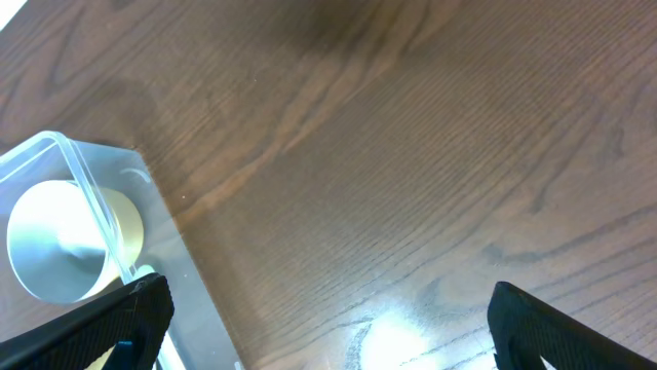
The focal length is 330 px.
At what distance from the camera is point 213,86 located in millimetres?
348

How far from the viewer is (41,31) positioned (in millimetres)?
396

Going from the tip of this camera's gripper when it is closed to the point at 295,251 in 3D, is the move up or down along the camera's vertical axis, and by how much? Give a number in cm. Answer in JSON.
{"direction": "down", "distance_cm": 3.3}

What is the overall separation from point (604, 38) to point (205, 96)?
0.362 metres

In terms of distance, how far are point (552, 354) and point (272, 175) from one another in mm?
289

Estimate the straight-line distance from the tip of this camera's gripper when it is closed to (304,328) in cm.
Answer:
26.5

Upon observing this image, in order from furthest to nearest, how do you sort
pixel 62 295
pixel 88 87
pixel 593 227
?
pixel 88 87, pixel 62 295, pixel 593 227

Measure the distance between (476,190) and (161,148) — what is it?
325 mm

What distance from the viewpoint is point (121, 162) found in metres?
0.348

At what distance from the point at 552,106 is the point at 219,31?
1.056 ft

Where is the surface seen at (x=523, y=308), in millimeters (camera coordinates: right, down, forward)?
(46, 29, 77)

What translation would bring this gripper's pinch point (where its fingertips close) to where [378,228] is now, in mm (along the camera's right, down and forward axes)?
(50, 7, 219)

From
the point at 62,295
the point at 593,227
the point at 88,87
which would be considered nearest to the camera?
the point at 593,227

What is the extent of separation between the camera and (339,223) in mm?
322

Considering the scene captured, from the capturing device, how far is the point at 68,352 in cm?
6.4

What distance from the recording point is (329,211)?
324 millimetres

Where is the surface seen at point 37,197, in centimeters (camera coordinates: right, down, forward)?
(-28.1, 1.4, 32.2)

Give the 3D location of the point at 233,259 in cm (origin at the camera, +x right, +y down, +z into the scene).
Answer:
(-9.7, 8.0, 35.0)

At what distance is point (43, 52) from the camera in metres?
0.396

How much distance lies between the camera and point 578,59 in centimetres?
27.1

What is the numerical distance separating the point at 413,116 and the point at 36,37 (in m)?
0.453

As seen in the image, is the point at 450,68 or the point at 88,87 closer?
the point at 450,68

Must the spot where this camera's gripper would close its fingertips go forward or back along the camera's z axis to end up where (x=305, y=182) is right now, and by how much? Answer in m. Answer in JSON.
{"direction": "forward", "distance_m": 0.234}

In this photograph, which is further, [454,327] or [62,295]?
[62,295]

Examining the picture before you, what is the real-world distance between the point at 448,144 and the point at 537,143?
7.2 centimetres

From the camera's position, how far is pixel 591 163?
27.2cm

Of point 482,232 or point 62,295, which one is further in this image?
point 62,295
